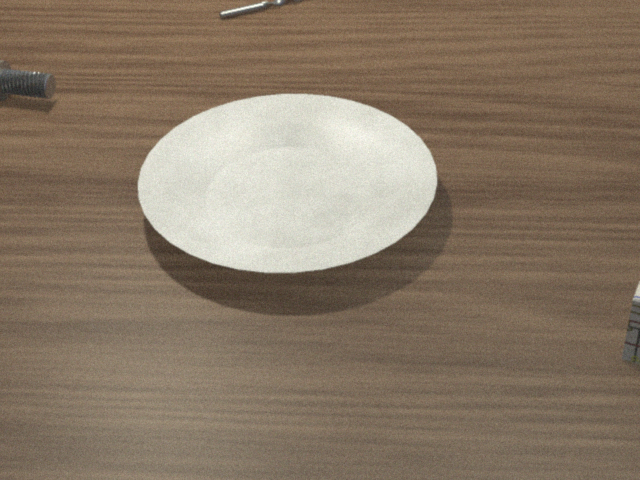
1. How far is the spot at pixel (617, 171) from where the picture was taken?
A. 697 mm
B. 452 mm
A.
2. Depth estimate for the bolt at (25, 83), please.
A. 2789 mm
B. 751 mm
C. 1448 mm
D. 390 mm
B.
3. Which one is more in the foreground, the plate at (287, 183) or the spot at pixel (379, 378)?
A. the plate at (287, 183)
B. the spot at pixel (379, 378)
B.
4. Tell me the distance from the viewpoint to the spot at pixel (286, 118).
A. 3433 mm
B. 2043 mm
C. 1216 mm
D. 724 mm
D.
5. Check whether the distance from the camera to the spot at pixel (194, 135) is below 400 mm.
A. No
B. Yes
A.
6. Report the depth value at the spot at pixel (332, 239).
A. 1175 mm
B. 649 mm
B.
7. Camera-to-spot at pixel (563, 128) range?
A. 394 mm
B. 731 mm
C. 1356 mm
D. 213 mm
B.
